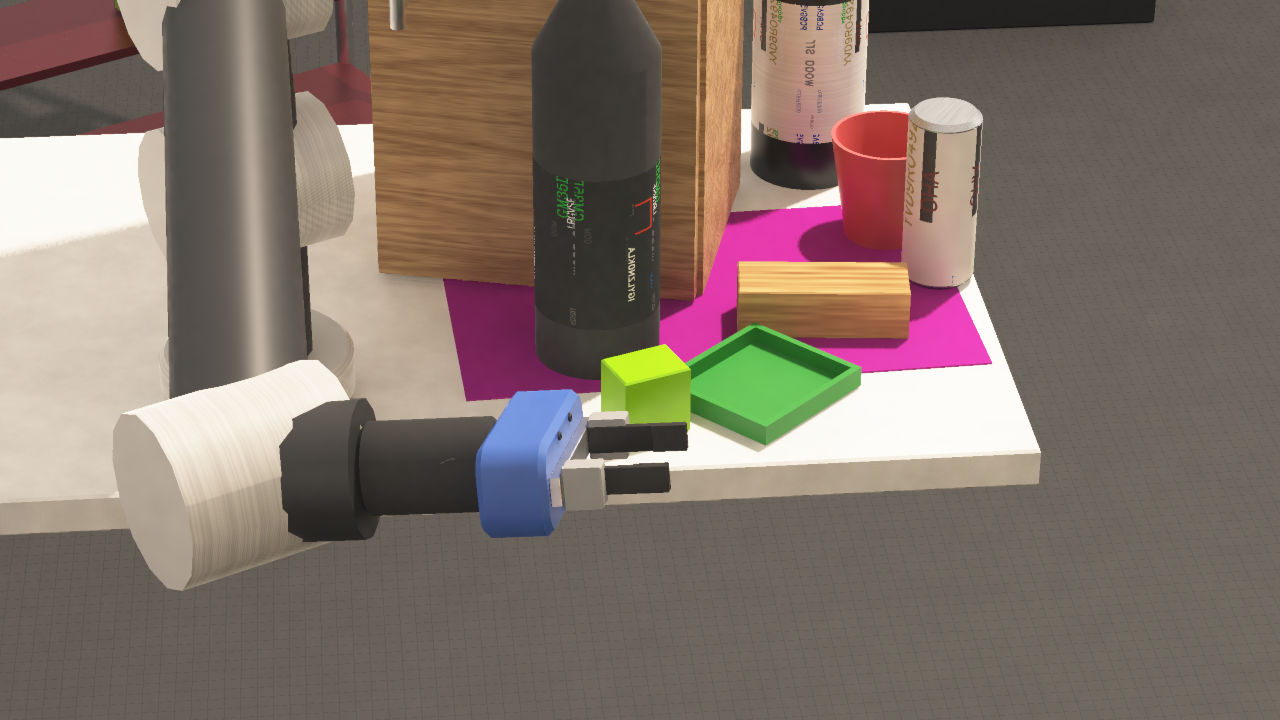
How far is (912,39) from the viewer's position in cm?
428.2

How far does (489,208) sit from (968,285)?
35.6 centimetres

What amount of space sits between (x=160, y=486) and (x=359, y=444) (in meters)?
0.109

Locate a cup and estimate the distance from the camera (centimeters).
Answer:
[872, 176], 242.4 centimeters

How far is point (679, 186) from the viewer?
234.4cm

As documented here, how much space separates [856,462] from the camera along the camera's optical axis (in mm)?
2213

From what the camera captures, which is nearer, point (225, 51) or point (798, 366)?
point (225, 51)

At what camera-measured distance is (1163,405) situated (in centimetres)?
349.1

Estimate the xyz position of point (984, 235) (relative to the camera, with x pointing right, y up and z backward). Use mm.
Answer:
(399, 144, -3818)

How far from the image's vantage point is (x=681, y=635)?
3.123m

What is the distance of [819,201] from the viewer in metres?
2.534

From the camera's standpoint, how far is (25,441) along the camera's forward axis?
2.227 meters

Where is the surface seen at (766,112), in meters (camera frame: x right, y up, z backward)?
(0.097, 0.190, -2.533)

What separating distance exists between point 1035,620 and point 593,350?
3.239 feet

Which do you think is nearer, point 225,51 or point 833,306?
point 225,51

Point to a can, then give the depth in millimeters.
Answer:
(941,192), 2366 millimeters

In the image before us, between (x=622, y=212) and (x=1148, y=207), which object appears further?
(x=1148, y=207)

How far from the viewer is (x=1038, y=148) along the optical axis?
4.012 meters

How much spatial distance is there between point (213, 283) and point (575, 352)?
17.97 inches
